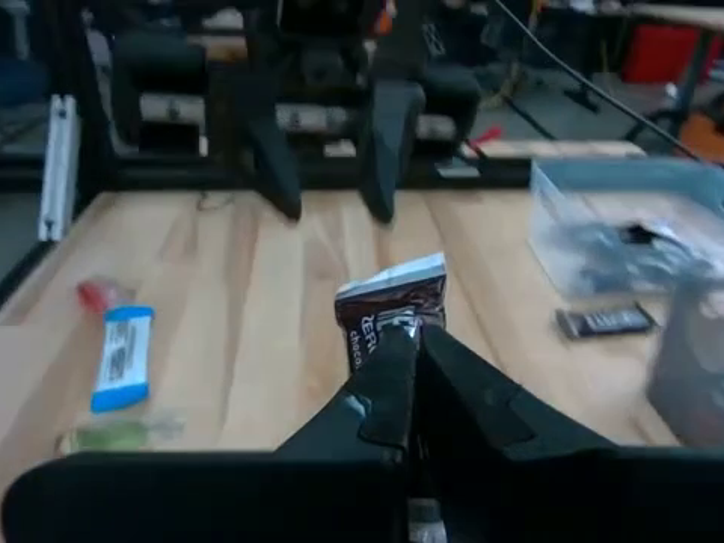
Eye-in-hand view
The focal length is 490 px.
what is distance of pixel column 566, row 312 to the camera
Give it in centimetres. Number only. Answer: 39.1
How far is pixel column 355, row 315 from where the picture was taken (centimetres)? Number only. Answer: 13.1
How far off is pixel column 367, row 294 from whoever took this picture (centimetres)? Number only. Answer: 13.2
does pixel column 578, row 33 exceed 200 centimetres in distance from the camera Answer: yes
